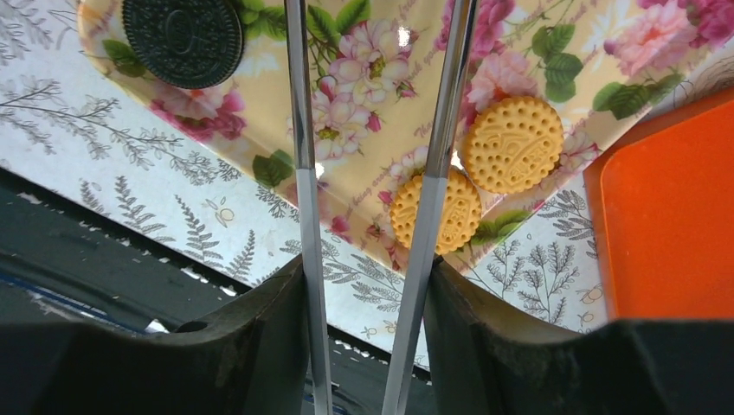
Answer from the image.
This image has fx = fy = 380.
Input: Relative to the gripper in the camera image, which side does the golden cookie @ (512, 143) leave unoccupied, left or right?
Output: left
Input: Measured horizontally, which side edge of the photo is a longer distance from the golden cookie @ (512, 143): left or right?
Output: left
